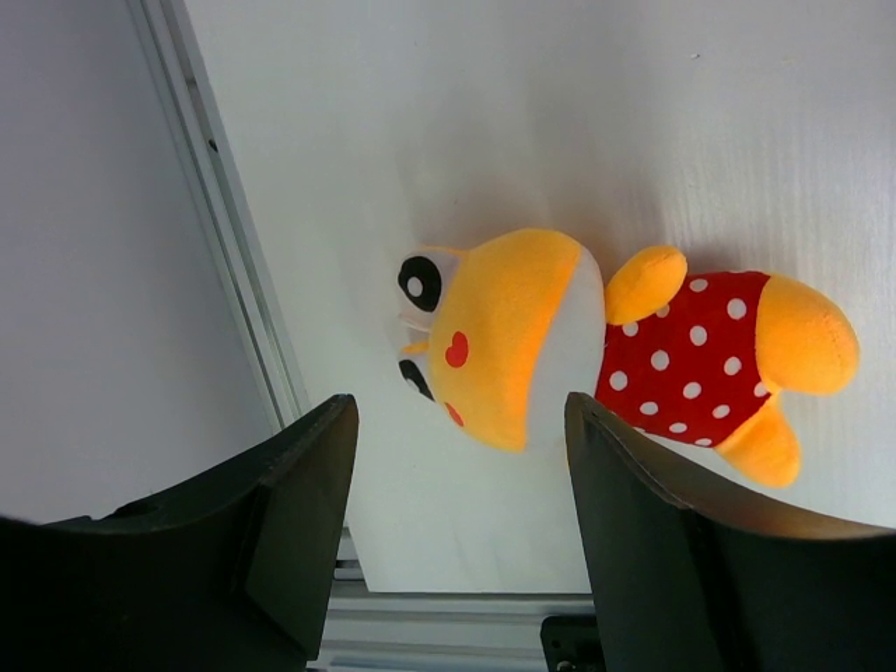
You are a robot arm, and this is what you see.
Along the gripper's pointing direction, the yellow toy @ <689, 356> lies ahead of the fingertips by 63 millimeters.
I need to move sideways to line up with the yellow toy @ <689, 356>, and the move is 98 millimeters to the right.
